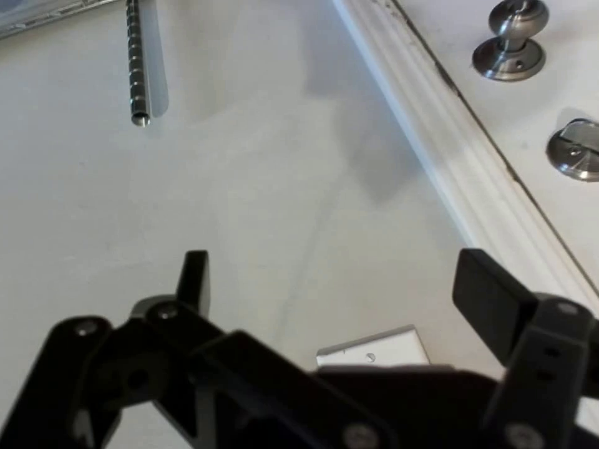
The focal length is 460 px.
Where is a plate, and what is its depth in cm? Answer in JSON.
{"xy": [379, 350], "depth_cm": 35.7}
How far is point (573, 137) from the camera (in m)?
0.405
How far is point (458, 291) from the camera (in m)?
0.161
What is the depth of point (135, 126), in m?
0.575
